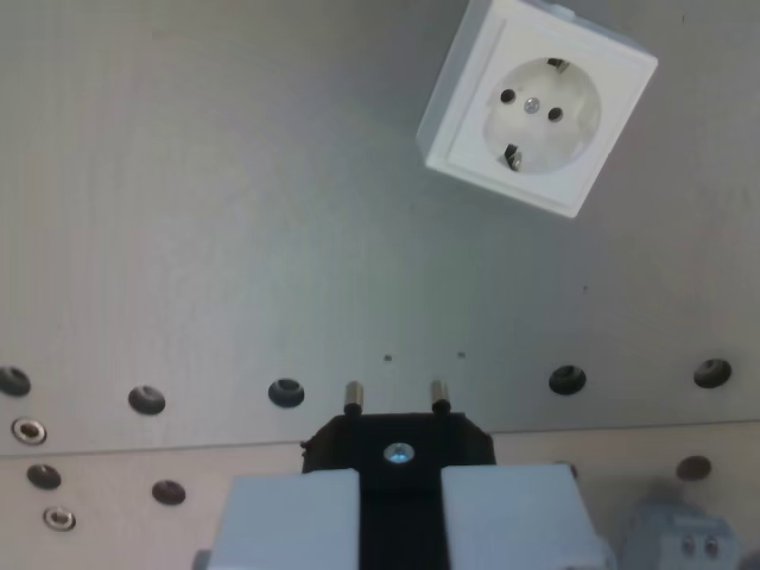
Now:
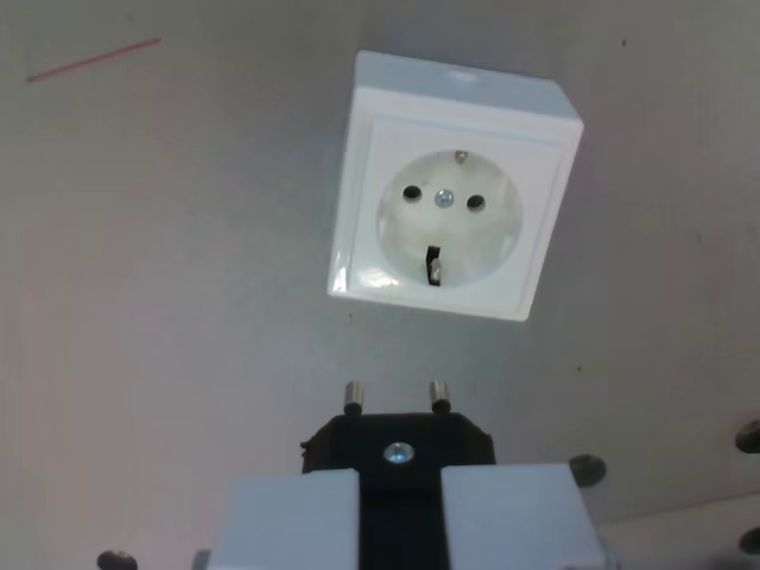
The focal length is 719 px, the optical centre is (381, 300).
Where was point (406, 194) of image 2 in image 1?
[502, 96]
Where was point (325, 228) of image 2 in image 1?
[412, 124]
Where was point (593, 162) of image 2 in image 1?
[639, 111]
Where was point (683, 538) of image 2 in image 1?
[632, 455]
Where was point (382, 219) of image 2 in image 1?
[489, 107]
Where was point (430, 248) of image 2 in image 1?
[509, 146]
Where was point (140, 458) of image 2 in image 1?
[197, 302]
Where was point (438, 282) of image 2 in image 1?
[517, 169]
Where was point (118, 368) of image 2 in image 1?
[201, 214]
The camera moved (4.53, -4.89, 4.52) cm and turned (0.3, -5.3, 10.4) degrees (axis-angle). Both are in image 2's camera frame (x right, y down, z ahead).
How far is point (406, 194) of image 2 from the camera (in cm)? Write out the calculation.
In image 1: (502, 96)
Lens distortion: small
Corrected for the turn = (502, 96) rotated by (-0.3, 5.3, -10.4) degrees = (532, 72)
Disparity in x = 532 - 406 = 126 px
Pixels from centre = 532 - 381 = 151 px
Depth = (focal length * move right - pixels from centre * move ahead) / disparity = (719 * 4.53 - 151 * 4.52) / 126 = (3257.07 - 682.52) / 126 = 2574.55 / 126 = 20.4 cm
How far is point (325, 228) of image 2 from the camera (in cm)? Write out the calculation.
In image 1: (412, 124)
Lens distortion: small
Corrected for the turn = (412, 124) rotated by (-0.3, 5.3, -10.4) degrees = (446, 118)
Disparity in x = 446 - 325 = 121 px
Pixels from centre = 446 - 381 = 65 px
Depth = (focal length * move right - pixels from centre * move ahead) / disparity = (719 * 4.53 - 65 * 4.52) / 121 = (3257.07 - 293.8) / 121 = 2963.27 / 121 = 24.5 cm
